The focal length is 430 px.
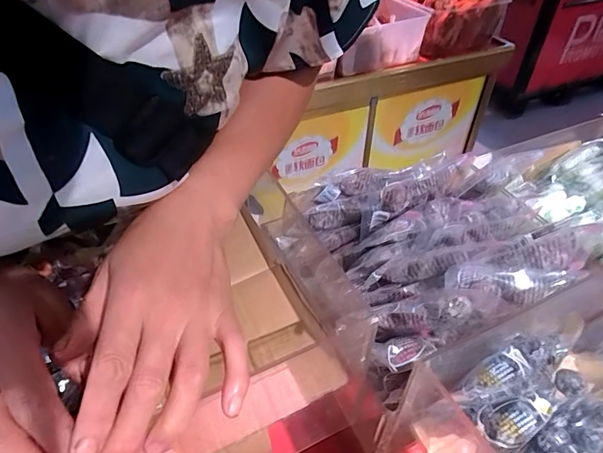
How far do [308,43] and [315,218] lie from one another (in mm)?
195

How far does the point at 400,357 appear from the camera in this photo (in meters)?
0.336

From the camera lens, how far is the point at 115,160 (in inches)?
9.63

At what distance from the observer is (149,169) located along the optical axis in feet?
0.865

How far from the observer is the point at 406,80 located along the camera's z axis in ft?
4.372

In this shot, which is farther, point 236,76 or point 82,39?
point 236,76

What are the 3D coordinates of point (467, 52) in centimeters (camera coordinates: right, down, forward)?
(53.7, -56.3, 139.6)

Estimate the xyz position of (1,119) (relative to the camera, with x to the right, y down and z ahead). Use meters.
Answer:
(-0.142, -0.051, 0.205)

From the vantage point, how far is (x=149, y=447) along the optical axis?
234 millimetres

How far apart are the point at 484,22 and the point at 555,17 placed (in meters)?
1.397

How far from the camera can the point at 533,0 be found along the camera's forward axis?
217.1cm

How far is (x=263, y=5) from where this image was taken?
0.249 metres

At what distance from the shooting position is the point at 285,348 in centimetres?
37.5

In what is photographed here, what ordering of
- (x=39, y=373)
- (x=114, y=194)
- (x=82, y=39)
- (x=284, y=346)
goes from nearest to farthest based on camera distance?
(x=82, y=39) < (x=39, y=373) < (x=114, y=194) < (x=284, y=346)

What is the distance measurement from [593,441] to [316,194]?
0.322 m

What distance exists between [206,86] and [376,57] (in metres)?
1.071

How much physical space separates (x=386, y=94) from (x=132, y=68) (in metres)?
1.195

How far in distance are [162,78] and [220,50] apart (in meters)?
0.038

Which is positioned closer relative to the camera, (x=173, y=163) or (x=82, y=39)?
(x=82, y=39)

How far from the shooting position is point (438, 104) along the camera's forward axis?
1418 millimetres

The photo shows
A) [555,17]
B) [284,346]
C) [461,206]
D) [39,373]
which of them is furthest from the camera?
[555,17]

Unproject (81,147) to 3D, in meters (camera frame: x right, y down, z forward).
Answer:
(-0.117, -0.042, 0.230)
